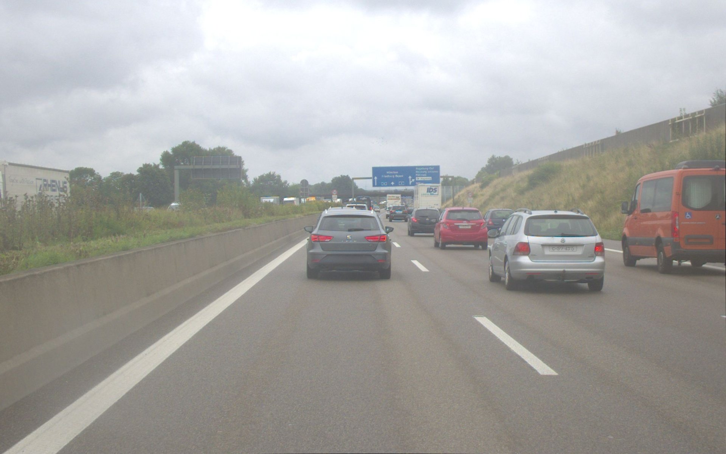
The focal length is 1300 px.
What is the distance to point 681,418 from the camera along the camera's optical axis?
31.1ft

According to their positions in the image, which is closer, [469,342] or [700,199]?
[469,342]

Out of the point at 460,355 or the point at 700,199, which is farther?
the point at 700,199

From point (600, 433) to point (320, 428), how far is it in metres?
1.91

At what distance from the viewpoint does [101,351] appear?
494 inches

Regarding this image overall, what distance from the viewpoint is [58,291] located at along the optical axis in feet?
37.5

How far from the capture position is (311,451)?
315 inches

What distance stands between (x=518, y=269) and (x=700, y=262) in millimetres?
6142

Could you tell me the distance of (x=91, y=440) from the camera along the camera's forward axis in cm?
843

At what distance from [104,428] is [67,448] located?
82 cm

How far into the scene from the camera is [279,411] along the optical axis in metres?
9.60

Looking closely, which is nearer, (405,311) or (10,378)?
(10,378)

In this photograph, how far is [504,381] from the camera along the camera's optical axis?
1135 centimetres

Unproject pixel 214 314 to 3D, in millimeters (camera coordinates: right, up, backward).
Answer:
(-1996, -1259, -17758)

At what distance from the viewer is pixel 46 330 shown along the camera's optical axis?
1083 centimetres

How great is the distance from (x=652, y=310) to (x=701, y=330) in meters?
3.00

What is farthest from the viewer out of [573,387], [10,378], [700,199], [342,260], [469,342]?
[700,199]

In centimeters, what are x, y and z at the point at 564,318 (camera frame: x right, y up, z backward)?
(277, -130, -1764)

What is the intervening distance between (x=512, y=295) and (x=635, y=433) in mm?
13146

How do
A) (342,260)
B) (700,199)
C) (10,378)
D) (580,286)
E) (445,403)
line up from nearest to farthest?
1. (10,378)
2. (445,403)
3. (580,286)
4. (342,260)
5. (700,199)

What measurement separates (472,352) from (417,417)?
171 inches

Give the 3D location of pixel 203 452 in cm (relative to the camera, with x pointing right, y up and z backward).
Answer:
(-97, -141, -800)

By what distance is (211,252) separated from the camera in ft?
75.8
